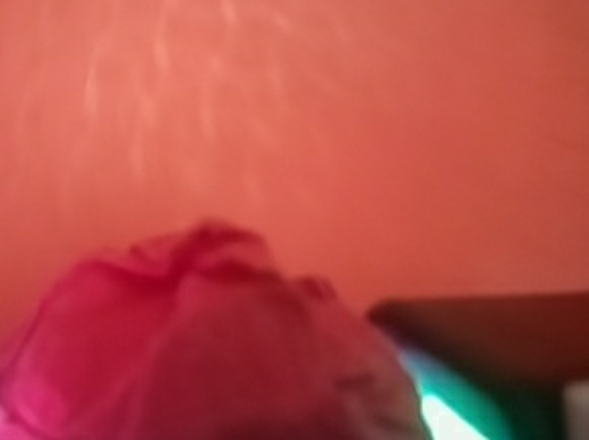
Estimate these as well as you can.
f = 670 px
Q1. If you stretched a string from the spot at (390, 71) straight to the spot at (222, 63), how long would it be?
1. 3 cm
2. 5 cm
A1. 1

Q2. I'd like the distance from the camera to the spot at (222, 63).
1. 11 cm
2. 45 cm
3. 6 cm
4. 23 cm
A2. 1

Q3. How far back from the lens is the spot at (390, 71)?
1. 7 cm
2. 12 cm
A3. 2

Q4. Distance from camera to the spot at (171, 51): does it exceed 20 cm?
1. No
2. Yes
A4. 1

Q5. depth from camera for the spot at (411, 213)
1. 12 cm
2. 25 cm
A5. 1

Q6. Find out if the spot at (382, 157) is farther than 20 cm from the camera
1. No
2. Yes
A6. 1

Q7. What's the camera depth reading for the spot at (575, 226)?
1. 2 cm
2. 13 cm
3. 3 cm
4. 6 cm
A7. 2

